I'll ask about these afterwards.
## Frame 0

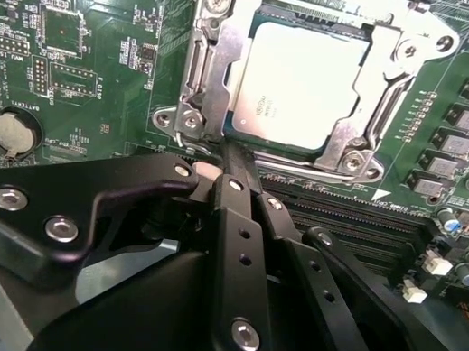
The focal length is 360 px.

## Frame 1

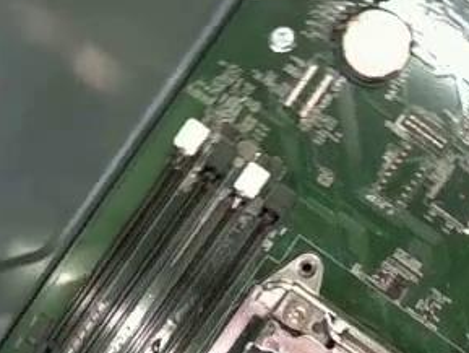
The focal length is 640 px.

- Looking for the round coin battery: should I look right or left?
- Right
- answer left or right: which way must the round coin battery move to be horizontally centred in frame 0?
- Right
